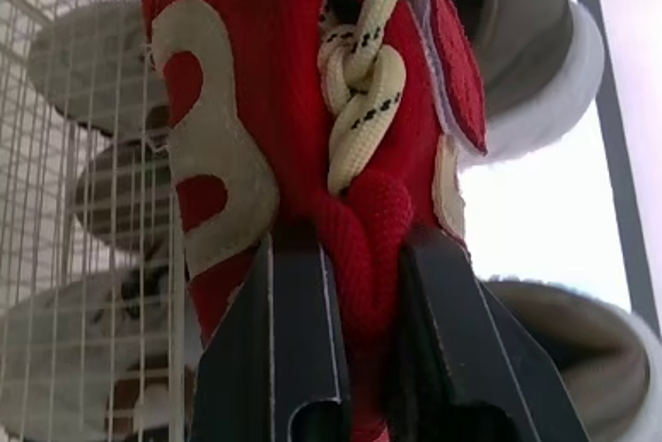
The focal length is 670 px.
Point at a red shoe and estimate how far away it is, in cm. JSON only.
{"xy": [313, 52], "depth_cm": 9.1}
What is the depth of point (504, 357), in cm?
6.6
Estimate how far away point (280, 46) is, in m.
0.09
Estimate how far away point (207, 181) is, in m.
0.10
